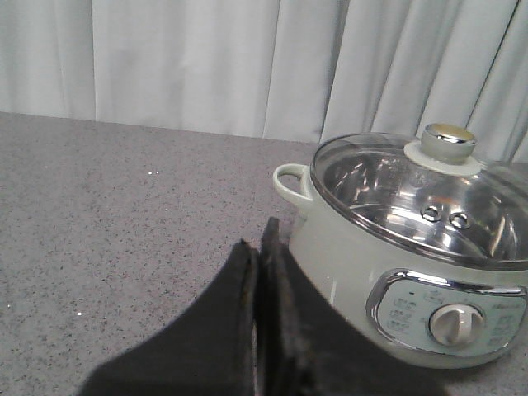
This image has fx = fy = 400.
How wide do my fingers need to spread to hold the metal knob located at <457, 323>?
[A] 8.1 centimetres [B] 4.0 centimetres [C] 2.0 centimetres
[B] 4.0 centimetres
